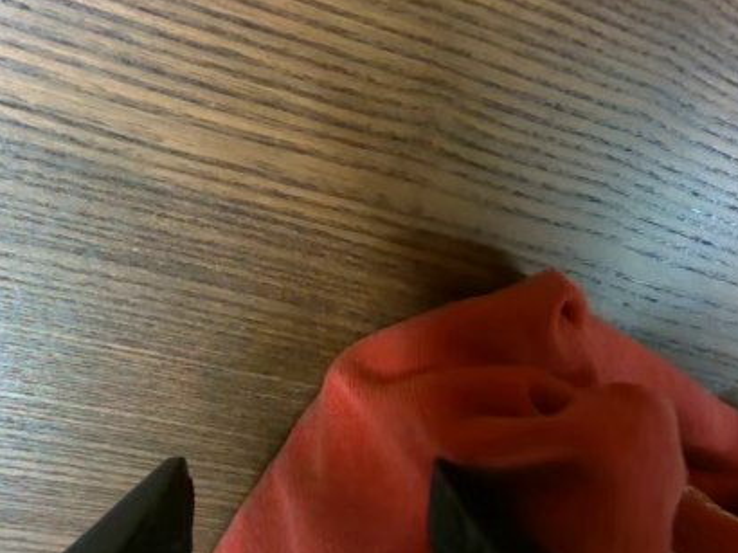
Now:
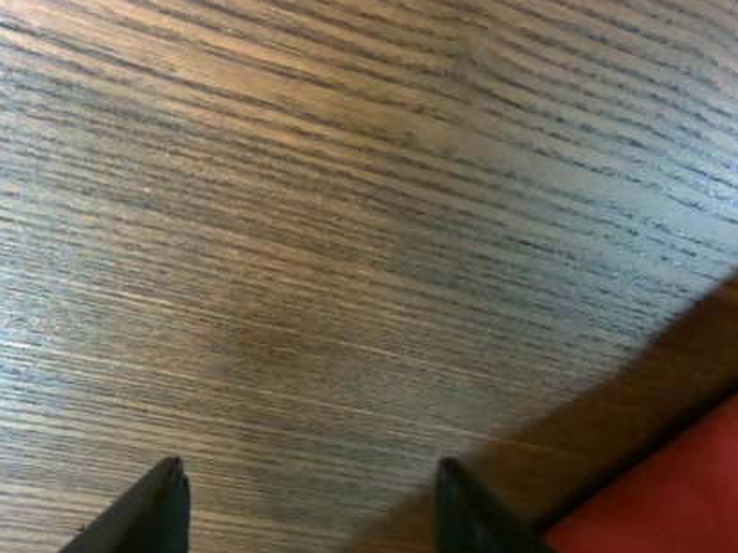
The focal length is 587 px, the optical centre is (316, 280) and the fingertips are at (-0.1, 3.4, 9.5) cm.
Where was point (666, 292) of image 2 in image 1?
[631, 335]
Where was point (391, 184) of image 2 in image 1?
[366, 241]
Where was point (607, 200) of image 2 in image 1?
[571, 252]
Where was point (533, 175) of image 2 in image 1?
[499, 230]
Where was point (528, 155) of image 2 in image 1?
[493, 212]
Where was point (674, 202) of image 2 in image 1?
[633, 252]
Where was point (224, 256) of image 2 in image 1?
[208, 309]
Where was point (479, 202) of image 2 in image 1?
[448, 256]
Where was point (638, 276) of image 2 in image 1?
[603, 321]
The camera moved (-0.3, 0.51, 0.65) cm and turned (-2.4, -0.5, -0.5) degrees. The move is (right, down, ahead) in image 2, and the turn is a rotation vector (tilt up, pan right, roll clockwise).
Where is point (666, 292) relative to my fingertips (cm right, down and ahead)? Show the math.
In image 1: (631, 335)
Lens distortion: small
Without the rotation = (631, 335) rotated by (2.4, 0.5, 0.5) degrees = (636, 313)
Disparity in x = 636 - 666 = -30 px
Pixels from centre = 636 - 316 = 320 px
Depth = (focal length * move right - pixels from centre * move ahead) / disparity = (587 * (-0.3) - 320 * 0.65) / (-30) = (-176.1 - 208) / (-30) = -384.1 / (-30) = 12.8 cm
Right of the camera = (x - centre x) * depth / focal length = (666 - 316) * 12.8 / 587 = 7.6 cm
Down from the camera = (y - centre y) * depth / focal length = (292 - 280) * 12.8 / 587 = 0.3 cm
Offset = (right, down, depth) - fingertips = (7.6, 0.3, 12.8) - (-0.1, 3.4, 9.5) = (7.7, -3.1, 3.3) cm
Would closing now pinch that exact spot? no
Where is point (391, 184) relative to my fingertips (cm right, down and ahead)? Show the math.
In image 1: (366, 241)
Lens distortion: small
Without the rotation = (366, 241) rotated by (2.4, 0.5, 0.5) degrees = (372, 217)
Disparity in y = 217 - 184 = 33 px
Pixels from centre = 217 - 280 = -63 px
Depth = (focal length * move down - pixels from centre * move ahead) / disparity = (587 * 0.51 - (-63) * 0.65) / 33 = (299.37 - (-40.95)) / 33 = 340.32 / 33 = 10.3 cm
Right of the camera = (x - centre x) * depth / focal length = (391 - 316) * 10.3 / 587 = 1.3 cm
Down from the camera = (y - centre y) * depth / focal length = (184 - 280) * 10.3 / 587 = -1.7 cm
Offset = (right, down, depth) - fingertips = (1.3, -1.7, 10.3) - (-0.1, 3.4, 9.5) = (1.4, -5.1, 0.8) cm
Would closing now pinch that exact spot? no
